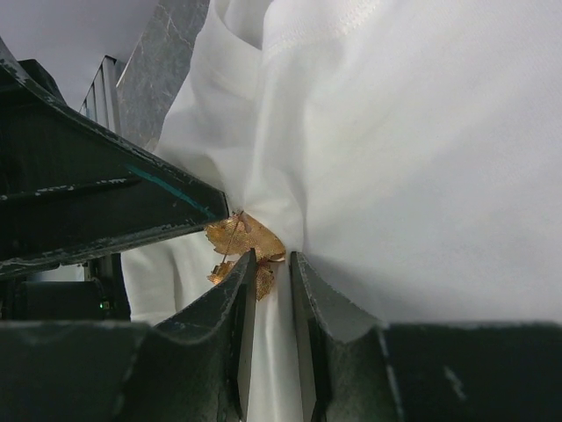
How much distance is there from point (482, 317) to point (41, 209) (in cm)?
15.0

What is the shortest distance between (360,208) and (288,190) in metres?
0.034

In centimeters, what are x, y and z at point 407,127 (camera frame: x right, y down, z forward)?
(4.6, -3.0, 12.4)

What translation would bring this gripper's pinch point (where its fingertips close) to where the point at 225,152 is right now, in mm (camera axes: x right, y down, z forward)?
(-25, -51, 25)

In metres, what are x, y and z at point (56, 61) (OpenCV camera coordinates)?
(-0.275, -0.185, 0.419)

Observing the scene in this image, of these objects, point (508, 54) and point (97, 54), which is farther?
point (97, 54)

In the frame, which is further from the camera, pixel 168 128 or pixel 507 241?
pixel 168 128

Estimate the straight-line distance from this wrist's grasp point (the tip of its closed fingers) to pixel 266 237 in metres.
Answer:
0.010

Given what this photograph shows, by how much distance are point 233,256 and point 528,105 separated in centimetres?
12.0

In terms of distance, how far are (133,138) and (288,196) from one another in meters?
0.224

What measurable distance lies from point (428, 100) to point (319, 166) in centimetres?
4.9

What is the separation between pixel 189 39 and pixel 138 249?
163 millimetres

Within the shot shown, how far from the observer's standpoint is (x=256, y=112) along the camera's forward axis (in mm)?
164

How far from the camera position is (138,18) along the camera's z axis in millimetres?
391

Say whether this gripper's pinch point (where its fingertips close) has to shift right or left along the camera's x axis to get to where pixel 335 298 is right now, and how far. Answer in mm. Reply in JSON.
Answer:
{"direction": "right", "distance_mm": 17}

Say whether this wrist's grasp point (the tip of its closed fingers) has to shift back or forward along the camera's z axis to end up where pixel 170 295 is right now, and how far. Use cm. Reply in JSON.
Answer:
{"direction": "forward", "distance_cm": 6.7}

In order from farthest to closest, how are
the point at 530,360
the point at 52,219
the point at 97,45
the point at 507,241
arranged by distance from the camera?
the point at 97,45
the point at 52,219
the point at 507,241
the point at 530,360

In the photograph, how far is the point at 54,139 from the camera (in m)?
0.127

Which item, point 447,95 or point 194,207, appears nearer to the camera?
point 447,95

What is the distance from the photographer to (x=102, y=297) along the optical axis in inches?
10.82

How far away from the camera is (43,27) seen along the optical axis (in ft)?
1.252

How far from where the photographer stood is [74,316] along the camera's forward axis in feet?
0.837

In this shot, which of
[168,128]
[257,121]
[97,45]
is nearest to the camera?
[257,121]

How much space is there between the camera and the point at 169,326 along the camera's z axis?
7.4cm

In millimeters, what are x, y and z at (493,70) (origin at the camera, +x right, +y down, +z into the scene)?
(67, -44, 106)

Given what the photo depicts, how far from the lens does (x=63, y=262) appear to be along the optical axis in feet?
0.400

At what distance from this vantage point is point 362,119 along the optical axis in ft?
0.453
